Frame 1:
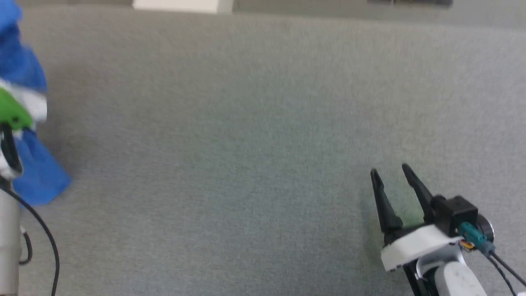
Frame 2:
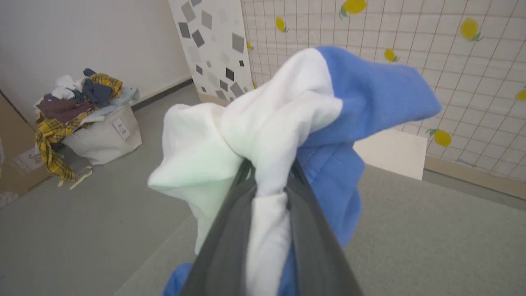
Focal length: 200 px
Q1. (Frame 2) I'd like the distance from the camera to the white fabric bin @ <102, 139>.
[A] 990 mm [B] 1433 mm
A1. A

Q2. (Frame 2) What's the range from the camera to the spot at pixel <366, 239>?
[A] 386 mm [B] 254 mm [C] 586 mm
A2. B

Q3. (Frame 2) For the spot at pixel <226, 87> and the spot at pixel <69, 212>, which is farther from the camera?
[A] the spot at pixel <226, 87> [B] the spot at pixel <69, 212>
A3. A

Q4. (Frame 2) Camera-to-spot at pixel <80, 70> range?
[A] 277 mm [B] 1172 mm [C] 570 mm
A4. B

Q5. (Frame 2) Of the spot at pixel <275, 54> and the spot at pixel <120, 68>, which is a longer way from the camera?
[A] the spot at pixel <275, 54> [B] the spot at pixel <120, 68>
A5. B

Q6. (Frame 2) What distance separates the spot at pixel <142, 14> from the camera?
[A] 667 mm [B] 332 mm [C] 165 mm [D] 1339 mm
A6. D

